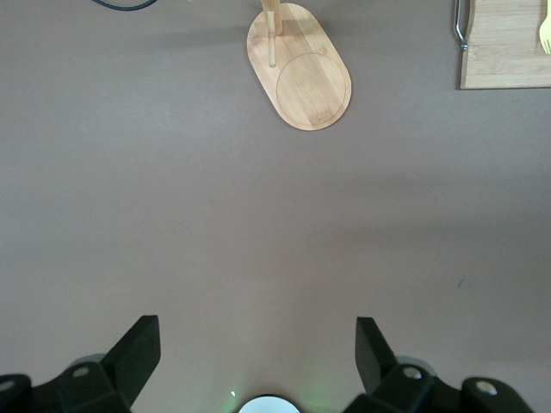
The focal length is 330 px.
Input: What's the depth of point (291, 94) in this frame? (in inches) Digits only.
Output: 22.6
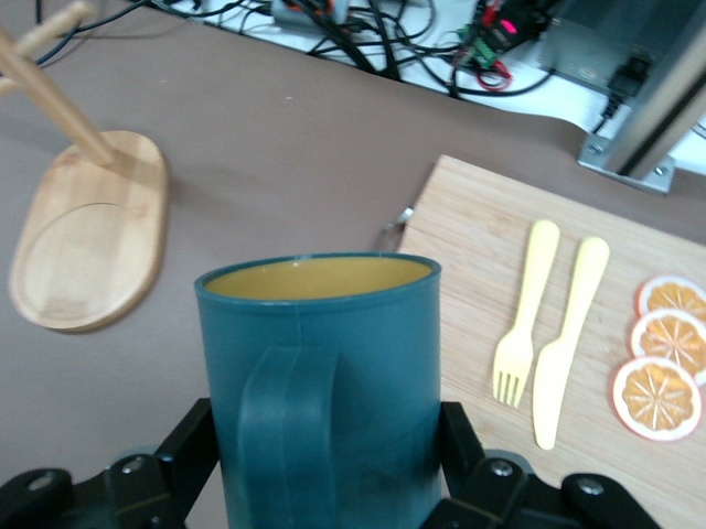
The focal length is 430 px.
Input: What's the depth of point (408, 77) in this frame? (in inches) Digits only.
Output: 18.8
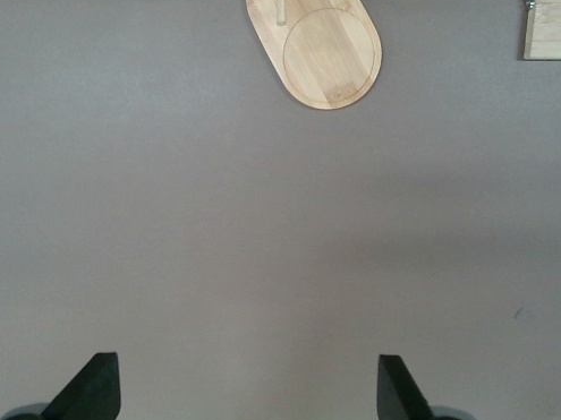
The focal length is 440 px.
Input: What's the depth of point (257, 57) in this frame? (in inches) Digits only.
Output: 23.2
